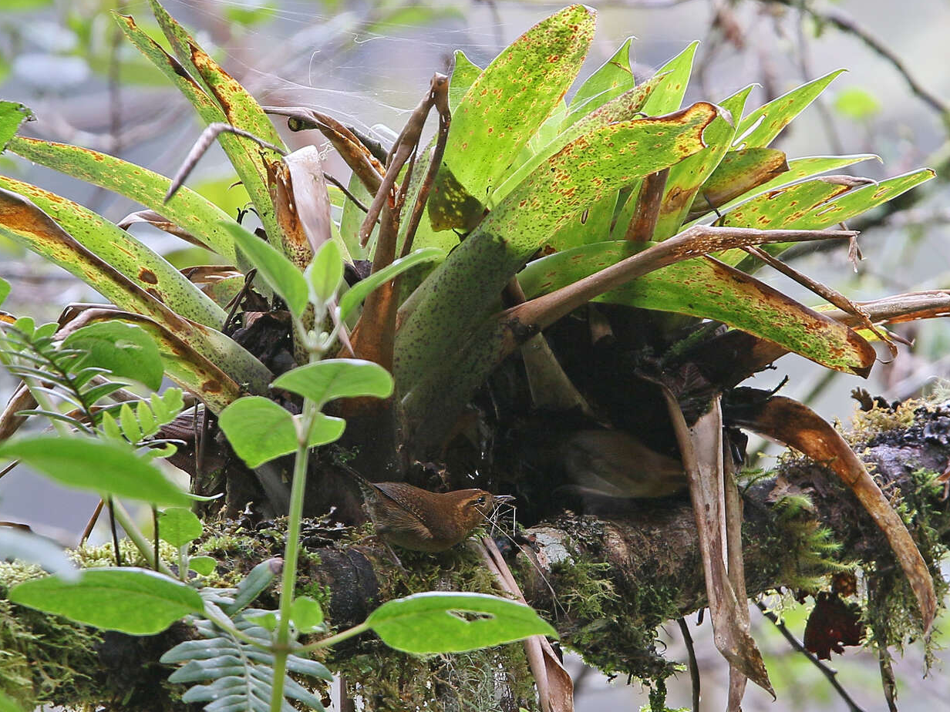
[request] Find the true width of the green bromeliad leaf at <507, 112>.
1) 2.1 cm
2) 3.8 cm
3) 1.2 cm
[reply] 2) 3.8 cm
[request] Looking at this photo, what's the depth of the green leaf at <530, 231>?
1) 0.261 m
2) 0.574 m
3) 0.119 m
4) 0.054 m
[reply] 2) 0.574 m
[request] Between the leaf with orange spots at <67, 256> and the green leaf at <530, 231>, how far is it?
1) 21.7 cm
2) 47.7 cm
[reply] 1) 21.7 cm
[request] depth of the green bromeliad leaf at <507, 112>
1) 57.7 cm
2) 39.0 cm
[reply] 1) 57.7 cm
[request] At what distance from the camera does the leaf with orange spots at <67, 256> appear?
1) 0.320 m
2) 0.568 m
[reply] 2) 0.568 m
